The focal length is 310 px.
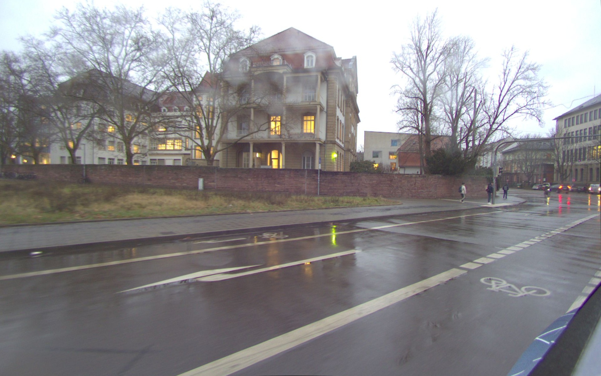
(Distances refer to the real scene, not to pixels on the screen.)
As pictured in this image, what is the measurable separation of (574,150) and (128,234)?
104m

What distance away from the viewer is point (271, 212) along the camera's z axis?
13.6 metres

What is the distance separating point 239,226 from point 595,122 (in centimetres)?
9463

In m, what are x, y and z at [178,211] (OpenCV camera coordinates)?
(-4.52, 0.97, 11.86)

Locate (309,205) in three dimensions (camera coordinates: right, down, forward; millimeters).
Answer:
(703, 1041, 16413)

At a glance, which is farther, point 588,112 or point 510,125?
point 588,112

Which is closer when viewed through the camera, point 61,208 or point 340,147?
point 61,208

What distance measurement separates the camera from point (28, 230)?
786 cm

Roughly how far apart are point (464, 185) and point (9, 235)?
1120 inches

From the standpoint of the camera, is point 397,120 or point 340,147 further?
point 340,147

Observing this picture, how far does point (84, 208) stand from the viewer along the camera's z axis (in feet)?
35.4

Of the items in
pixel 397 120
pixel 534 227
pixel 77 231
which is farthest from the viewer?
pixel 397 120

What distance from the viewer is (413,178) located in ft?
97.1

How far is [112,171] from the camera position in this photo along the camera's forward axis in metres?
35.8

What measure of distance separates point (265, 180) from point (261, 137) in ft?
40.2

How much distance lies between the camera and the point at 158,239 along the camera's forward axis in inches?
316

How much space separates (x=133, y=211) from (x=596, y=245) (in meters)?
13.9

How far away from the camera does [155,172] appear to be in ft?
110

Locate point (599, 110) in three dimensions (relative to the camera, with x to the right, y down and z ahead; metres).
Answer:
(68.77, -16.04, 70.45)

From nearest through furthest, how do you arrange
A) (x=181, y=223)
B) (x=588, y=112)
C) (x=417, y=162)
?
(x=181, y=223), (x=417, y=162), (x=588, y=112)

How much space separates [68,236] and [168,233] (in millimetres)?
2223

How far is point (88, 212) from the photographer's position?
1041 centimetres

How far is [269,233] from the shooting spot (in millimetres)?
9393
